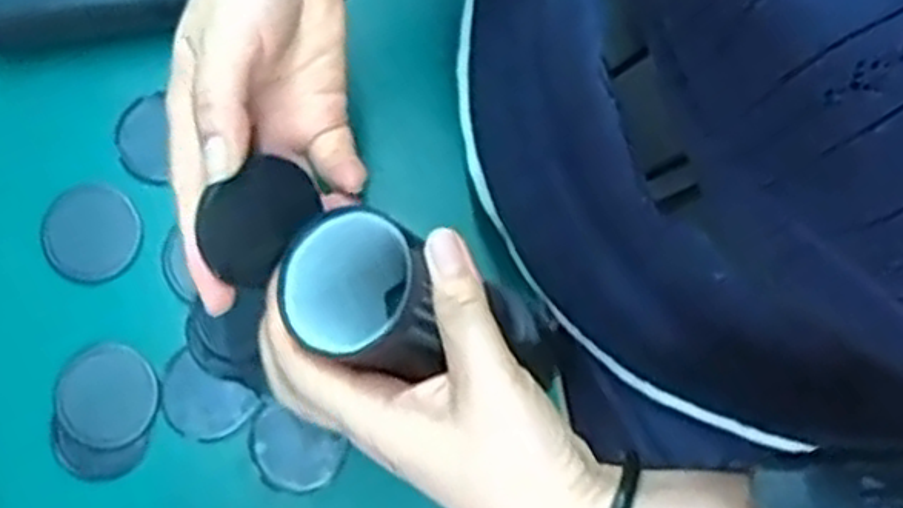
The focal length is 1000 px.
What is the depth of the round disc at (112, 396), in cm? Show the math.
Opposite edges: (105, 342), (105, 451)
Physical size ≈ 5.5 cm
Size in the image = 451 - 342 = 109 px
Depth = focal length * physical size / size in the image = 1000 * 5.5 / 109 = 50.5 cm
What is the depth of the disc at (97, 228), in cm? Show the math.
Opposite edges: (91, 183), (91, 286)
Physical size ≈ 5.5 cm
Size in the image = 286 - 183 = 103 px
Depth = focal length * physical size / size in the image = 1000 * 5.5 / 103 = 53.4 cm
